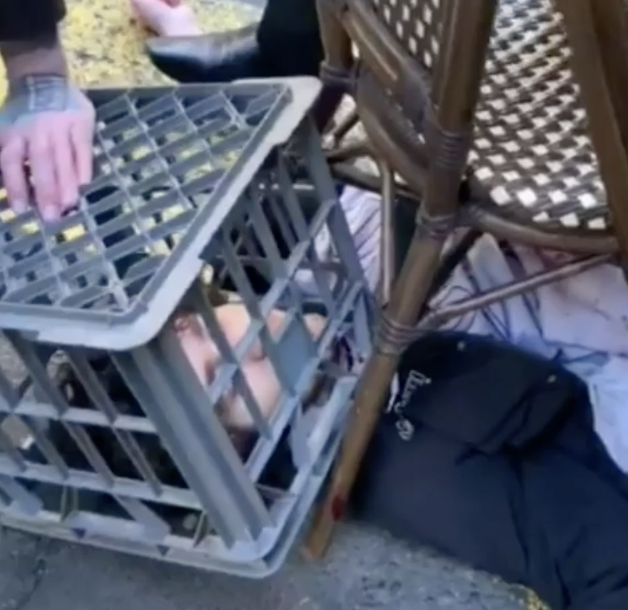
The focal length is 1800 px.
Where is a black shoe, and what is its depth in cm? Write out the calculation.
Pixel: (209, 56)
Endpoints: (149, 56), (259, 55)
Apparent size = √((259 − 149)² + (56 − 55)²) = 110 px
Real size ≈ 18.0 cm
Depth = focal length × real size / apparent size = 1800 × 18.0 / 110 = 294.5 cm
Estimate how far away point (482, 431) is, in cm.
235.0
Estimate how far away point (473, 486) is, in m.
2.360
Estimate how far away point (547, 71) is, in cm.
230.9
